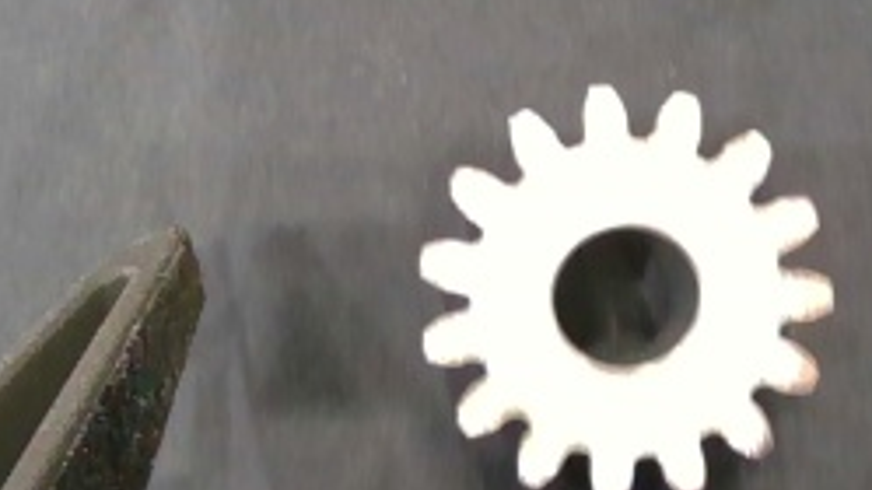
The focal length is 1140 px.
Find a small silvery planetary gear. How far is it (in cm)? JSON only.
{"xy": [621, 278], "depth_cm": 14.0}
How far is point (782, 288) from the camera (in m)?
0.116
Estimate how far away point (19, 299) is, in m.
0.139
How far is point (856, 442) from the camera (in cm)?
14.3
